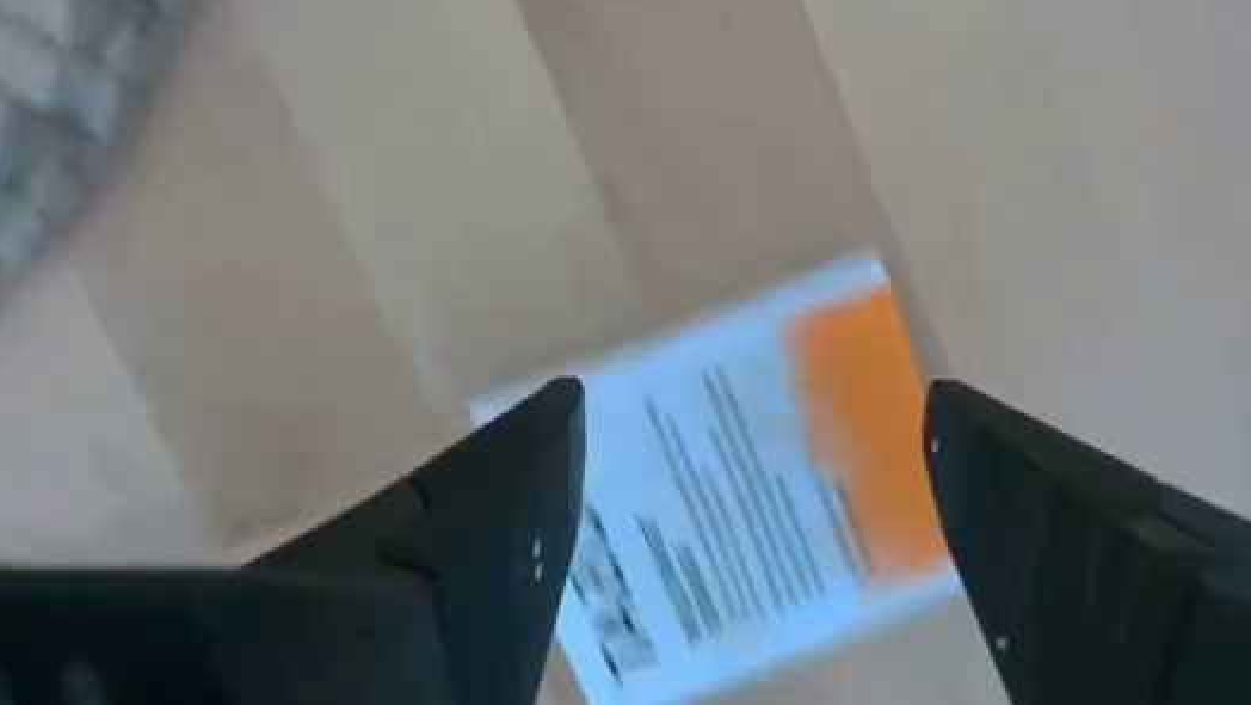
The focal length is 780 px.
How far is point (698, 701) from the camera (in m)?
0.151
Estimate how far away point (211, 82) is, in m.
0.136
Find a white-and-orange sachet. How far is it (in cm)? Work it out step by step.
Pixel: (738, 474)
Opposite edges: (676, 333), (801, 659)
Span in the image = √((801 - 676)² + (659 - 333)²) = 349 px
Actual span ≈ 6.8 cm
Depth = focal length × actual span / span in the image = 780 × 6.8 / 349 = 15.2 cm
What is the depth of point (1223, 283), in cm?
15.0
